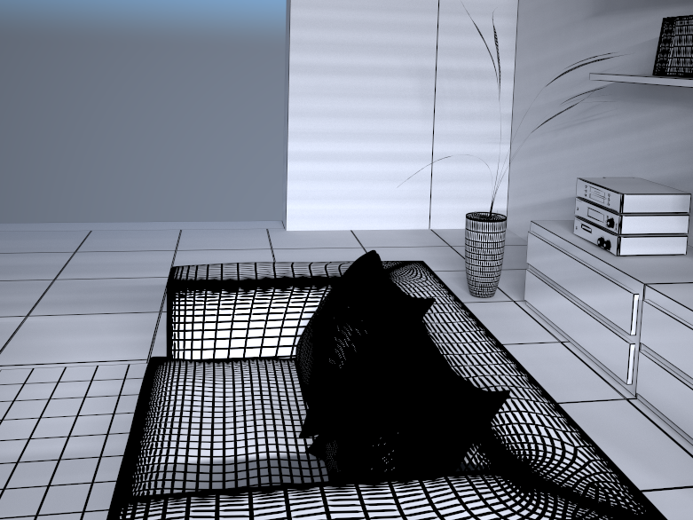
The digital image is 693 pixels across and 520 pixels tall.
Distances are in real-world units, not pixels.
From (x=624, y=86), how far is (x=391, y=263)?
208 centimetres

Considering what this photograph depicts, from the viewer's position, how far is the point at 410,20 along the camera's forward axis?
5.42 meters

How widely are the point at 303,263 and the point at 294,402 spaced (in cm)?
57

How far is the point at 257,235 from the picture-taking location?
18.1ft

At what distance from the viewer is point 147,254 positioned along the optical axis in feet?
16.3

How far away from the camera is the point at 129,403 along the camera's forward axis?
2.94m

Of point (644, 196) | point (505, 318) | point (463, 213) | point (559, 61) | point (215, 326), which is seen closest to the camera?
point (215, 326)

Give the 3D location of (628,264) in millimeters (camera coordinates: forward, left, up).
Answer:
(3200, -1161, -21)

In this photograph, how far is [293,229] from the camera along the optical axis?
568 cm

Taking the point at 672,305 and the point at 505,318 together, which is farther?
the point at 505,318

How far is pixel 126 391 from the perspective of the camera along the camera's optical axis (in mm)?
3033

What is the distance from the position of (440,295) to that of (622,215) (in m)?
1.27

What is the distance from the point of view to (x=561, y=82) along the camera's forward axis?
4840 mm

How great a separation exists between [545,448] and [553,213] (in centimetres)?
374

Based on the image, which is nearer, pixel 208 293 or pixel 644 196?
pixel 208 293

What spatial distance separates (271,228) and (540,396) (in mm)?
4179

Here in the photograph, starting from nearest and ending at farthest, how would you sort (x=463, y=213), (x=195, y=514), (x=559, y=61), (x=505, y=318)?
(x=195, y=514), (x=505, y=318), (x=559, y=61), (x=463, y=213)

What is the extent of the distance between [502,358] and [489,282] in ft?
7.40

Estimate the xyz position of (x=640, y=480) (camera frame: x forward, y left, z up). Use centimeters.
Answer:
(248, -90, -67)

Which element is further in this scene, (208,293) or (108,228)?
(108,228)

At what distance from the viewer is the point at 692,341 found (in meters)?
2.61

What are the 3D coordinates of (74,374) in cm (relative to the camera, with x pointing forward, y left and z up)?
(317, 105, -43)

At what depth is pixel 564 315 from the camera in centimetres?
360
